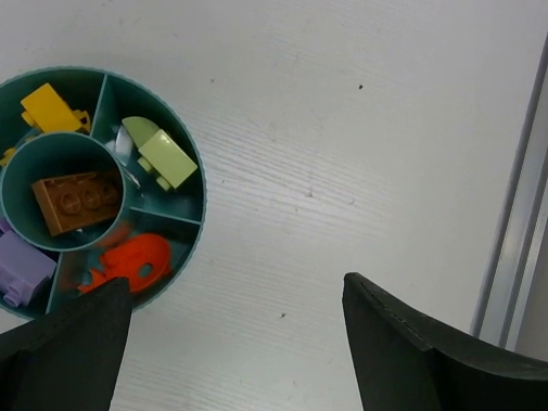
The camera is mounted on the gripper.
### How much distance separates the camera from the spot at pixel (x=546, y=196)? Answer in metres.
0.428

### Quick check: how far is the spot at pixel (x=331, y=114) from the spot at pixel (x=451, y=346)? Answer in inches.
12.1

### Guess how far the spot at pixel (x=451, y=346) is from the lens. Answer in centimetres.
8.3

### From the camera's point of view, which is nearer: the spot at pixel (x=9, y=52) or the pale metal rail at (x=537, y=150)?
spot at pixel (x=9, y=52)

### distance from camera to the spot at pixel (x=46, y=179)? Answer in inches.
9.1

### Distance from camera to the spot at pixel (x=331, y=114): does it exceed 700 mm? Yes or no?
No

